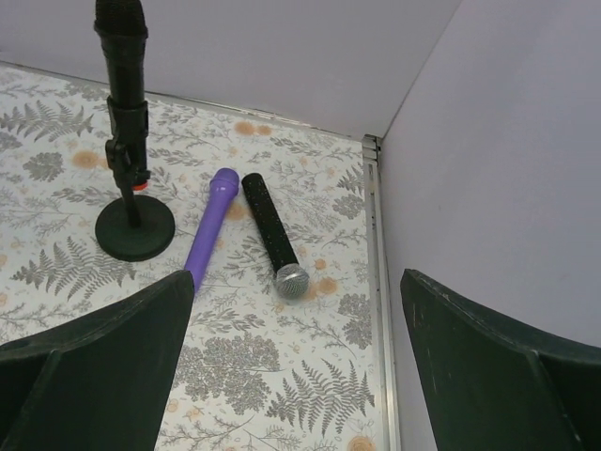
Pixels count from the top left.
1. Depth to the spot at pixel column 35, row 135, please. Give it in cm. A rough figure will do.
About 62 centimeters.
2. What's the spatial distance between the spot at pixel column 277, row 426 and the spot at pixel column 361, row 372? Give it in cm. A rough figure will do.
About 14 centimeters.
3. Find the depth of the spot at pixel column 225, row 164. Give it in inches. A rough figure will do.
About 27 inches.
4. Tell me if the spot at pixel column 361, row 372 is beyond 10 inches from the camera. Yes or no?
Yes.
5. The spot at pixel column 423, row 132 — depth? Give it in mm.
About 635 millimeters.
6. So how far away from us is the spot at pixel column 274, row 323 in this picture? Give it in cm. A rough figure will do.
About 55 centimeters.
